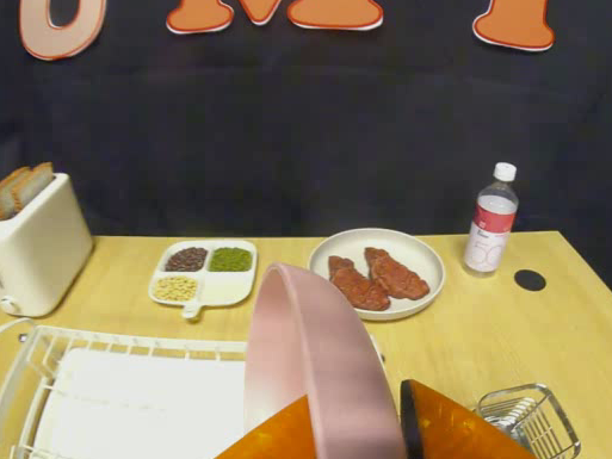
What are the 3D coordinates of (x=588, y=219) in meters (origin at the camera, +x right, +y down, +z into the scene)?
(0.598, -0.022, 0.676)

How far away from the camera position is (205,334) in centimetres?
46.6

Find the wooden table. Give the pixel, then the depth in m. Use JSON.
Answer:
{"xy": [609, 352], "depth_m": 0.374}

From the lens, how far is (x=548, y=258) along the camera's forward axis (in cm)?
58.5

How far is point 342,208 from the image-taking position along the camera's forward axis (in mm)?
716

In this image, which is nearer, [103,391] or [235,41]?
[103,391]

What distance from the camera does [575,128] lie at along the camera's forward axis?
0.574 m

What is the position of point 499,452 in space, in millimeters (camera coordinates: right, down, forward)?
(48, 69, 77)

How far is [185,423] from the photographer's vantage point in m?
0.340

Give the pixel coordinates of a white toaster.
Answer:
(26, 254)

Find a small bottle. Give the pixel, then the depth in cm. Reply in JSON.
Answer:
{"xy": [492, 218], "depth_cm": 49.7}

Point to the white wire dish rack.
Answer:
[36, 399]

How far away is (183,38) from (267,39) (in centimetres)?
14.4

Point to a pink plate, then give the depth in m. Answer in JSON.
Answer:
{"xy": [322, 376], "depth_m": 0.102}

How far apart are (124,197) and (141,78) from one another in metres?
0.278

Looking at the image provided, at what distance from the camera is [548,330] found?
0.434 metres

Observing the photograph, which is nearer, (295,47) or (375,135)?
(295,47)

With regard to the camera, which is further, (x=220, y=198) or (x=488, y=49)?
(x=220, y=198)

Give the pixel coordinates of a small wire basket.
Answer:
(538, 417)

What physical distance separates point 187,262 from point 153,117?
0.301m

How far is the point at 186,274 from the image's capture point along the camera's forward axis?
0.559 metres

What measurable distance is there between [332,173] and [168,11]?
0.436 metres

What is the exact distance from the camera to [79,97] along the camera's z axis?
2.006 ft
